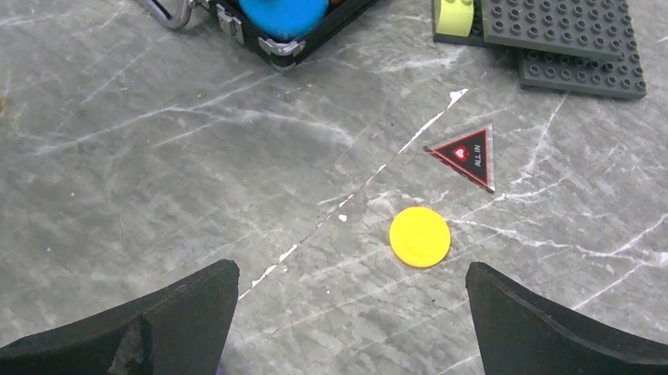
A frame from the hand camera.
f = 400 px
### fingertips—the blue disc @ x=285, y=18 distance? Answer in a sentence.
The blue disc @ x=285, y=18 is 264 mm away.

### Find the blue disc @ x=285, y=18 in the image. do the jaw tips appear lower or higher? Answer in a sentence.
The jaw tips are lower in the image.

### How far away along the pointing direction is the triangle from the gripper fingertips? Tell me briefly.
About 193 mm.

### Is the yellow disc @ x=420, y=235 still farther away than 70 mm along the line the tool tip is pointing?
yep

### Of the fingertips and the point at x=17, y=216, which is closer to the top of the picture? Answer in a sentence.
The point at x=17, y=216 is nearer the top of the picture than the fingertips.

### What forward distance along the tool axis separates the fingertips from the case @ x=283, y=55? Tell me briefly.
238 mm from the fingertips.

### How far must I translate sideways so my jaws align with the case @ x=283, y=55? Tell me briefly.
Just about 63 mm left.

